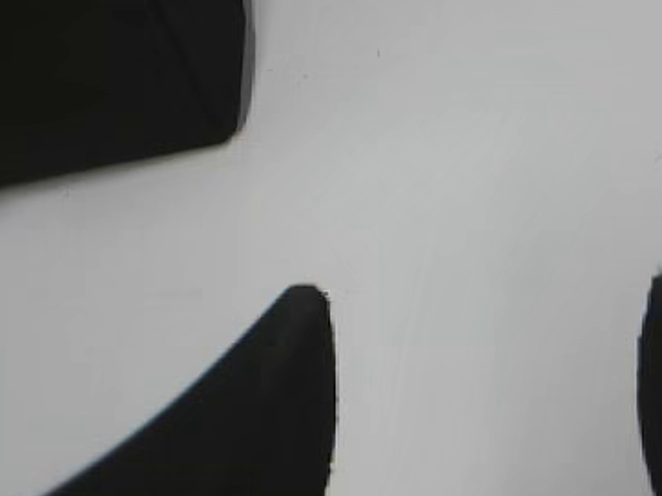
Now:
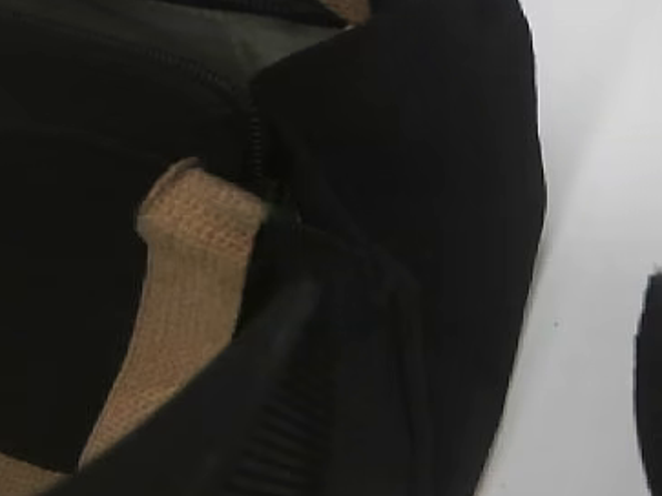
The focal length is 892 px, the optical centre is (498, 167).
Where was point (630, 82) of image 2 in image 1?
out of view
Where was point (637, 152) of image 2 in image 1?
out of view
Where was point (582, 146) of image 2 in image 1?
out of view
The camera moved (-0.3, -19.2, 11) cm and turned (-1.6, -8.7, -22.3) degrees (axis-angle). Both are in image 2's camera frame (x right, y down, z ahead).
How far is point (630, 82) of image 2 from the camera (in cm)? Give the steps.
Same point in image 1: out of view, so can't triangulate
Estimated depth ≈ 42.0 cm
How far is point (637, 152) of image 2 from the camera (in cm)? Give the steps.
Same point in image 1: out of view, so can't triangulate
Estimated depth ≈ 39.8 cm
